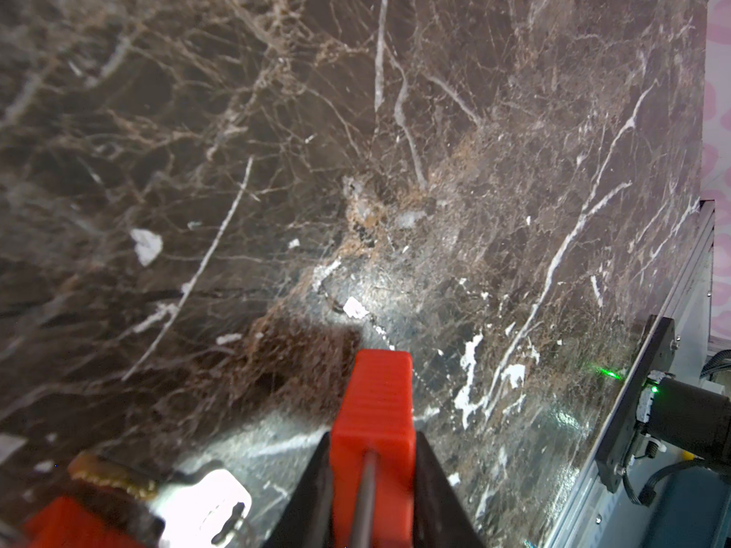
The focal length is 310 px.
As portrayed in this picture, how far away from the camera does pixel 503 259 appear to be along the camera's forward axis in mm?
169

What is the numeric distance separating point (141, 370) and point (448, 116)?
139mm

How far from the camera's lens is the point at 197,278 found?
0.09 meters

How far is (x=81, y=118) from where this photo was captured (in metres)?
0.07

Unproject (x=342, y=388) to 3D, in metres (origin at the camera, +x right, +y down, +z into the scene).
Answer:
(-0.009, 0.042, 0.122)

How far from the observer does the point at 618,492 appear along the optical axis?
355mm

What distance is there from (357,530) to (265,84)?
108 mm

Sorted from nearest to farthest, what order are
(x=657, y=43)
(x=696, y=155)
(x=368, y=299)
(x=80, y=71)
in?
(x=80, y=71), (x=368, y=299), (x=657, y=43), (x=696, y=155)

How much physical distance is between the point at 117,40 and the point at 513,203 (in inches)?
6.65

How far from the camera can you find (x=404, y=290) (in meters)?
0.13

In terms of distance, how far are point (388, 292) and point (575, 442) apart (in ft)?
0.87

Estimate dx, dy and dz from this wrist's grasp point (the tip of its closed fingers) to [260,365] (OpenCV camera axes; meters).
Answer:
(-0.036, -0.023, 0.008)

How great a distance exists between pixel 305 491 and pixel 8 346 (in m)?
0.07

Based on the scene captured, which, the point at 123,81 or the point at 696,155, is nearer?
the point at 123,81

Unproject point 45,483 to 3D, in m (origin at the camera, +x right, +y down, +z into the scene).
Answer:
(-0.079, 0.048, 0.077)

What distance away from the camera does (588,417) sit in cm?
28.0

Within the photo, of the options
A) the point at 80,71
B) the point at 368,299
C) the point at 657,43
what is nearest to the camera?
the point at 80,71

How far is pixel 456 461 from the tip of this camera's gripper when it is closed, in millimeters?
104

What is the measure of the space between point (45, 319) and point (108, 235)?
2.2cm

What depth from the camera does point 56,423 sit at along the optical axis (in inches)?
3.02

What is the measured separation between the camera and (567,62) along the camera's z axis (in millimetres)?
177

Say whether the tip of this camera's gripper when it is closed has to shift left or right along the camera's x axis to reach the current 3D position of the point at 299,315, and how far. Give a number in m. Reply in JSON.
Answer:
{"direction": "left", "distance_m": 0.024}

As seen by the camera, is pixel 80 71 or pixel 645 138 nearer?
pixel 80 71

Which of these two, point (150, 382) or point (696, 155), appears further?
point (696, 155)

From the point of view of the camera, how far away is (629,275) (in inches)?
11.25

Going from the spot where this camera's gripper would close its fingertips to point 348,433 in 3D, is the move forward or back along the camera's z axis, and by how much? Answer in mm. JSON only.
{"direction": "back", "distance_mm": 19}

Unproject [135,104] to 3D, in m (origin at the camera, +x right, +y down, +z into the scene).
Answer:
(-0.056, -0.039, 0.076)
